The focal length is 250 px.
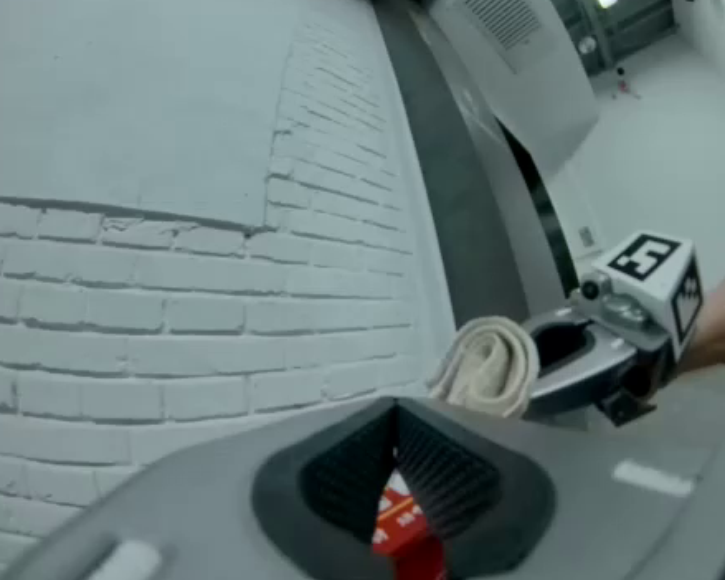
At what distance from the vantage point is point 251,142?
1.502ft

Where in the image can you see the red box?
(413,565)

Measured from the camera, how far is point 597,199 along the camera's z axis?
1810 millimetres

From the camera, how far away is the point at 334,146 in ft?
1.94

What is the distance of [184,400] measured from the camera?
0.31 m

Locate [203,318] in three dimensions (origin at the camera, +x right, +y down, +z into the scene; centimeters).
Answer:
(-24.4, 4.5, 35.2)

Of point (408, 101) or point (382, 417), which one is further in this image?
point (408, 101)

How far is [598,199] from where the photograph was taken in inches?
70.71

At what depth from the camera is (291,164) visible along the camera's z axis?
50.6 centimetres

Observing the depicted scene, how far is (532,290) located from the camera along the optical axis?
1.626 ft

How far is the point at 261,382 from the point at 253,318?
10.5cm

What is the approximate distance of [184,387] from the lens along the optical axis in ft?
1.02

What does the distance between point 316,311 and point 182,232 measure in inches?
10.60

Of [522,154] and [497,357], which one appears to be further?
[522,154]

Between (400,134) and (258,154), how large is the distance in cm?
52.2

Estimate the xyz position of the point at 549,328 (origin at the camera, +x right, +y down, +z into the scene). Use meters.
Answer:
(0.161, 0.035, 0.182)

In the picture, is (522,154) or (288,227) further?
(522,154)

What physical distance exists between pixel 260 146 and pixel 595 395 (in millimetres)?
639
